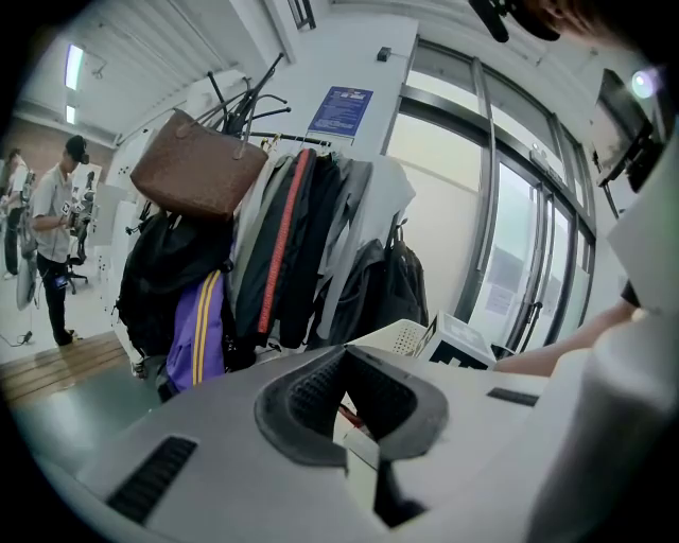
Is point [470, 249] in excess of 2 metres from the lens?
no

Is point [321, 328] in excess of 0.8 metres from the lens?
no

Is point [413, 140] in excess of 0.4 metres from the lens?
yes

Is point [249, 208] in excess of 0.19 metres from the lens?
yes

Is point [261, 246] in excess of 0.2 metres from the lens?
yes

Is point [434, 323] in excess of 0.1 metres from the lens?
yes

